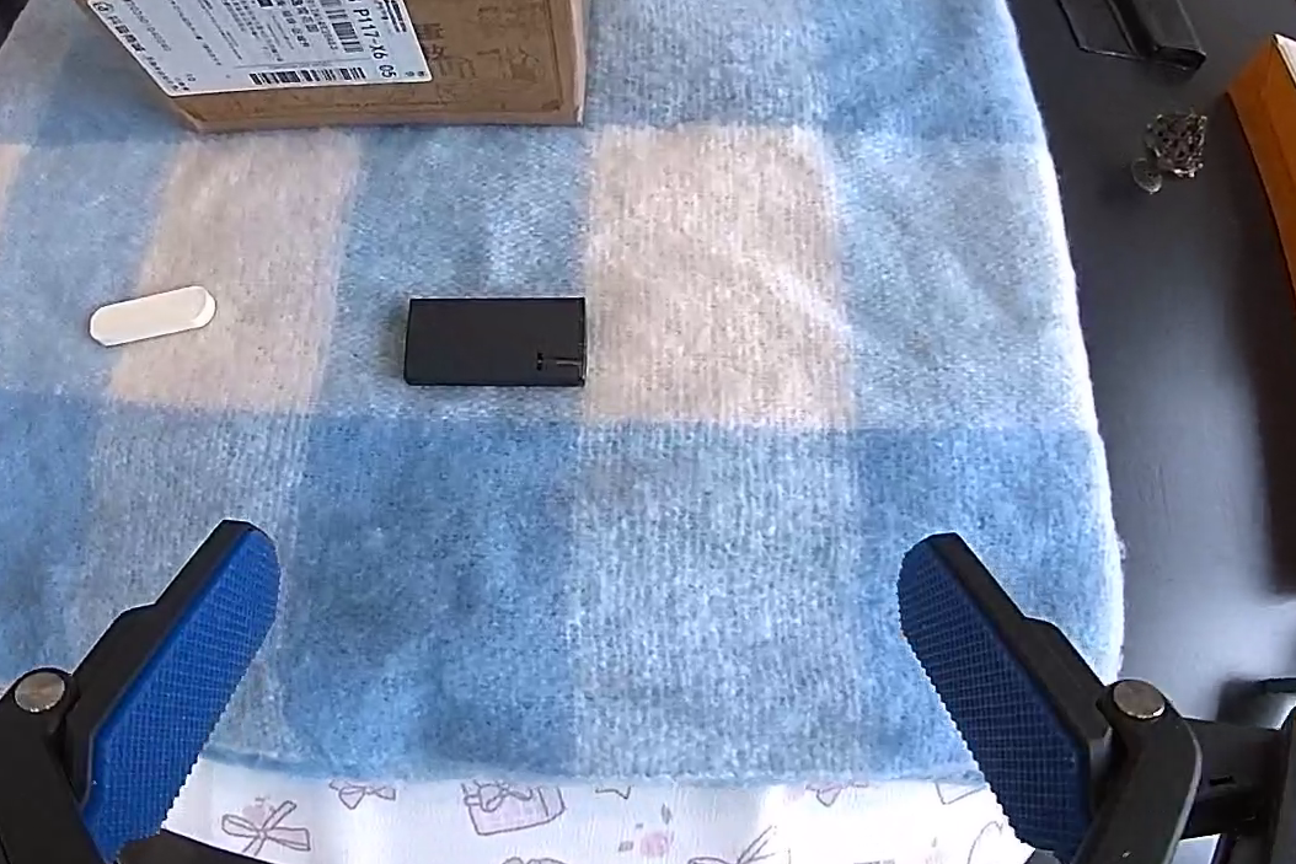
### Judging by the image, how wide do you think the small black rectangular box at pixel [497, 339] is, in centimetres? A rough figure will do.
About 3 centimetres, judging by the image.

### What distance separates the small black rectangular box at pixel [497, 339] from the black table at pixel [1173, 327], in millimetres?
The distance is about 326 millimetres.

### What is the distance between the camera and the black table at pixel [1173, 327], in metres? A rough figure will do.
I'd estimate 0.29 metres.

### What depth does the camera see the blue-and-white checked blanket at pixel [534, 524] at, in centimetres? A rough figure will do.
26 centimetres, roughly.

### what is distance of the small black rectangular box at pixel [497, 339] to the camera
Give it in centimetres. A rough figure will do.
27 centimetres or so.

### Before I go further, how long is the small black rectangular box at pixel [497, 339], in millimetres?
I'd guess 68 millimetres.

